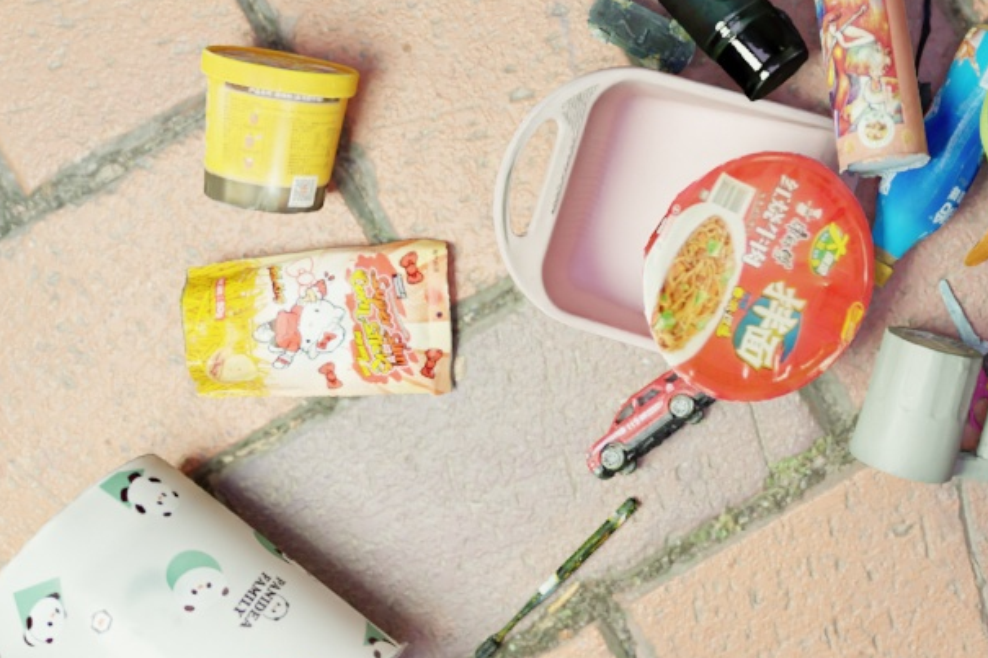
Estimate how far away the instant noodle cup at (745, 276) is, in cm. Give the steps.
Endpoints: (758, 152), (758, 401)
Real size ≈ 18.9 cm
Size in the image = 401 − 152 = 249 px
Focal length ≈ 1500 px
Distance = focal length × real size / size in the image = 1500 × 18.9 / 249 = 113.9 cm
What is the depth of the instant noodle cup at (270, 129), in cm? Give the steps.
Endpoints: (278, 50), (278, 212)
Real size ≈ 12.7 cm
Size in the image = 212 − 50 = 162 px
Distance = focal length × real size / size in the image = 1500 × 12.7 / 162 = 117.6 cm
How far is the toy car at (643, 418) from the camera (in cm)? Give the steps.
Endpoints: (592, 473), (703, 392)
Real size ≈ 11.0 cm
Size in the image = √((703 − 592)² + (473 − 392)²) = 137 px
Distance = focal length × real size / size in the image = 1500 × 11.0 / 137 = 120.4 cm
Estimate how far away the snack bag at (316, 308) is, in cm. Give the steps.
Endpoints: (182, 324), (452, 317)
Real size ≈ 21.7 cm
Size in the image = √((452 − 182)² + (324 − 317)²) = 270 px
Distance = focal length × real size / size in the image = 1500 × 21.7 / 270 = 120.6 cm
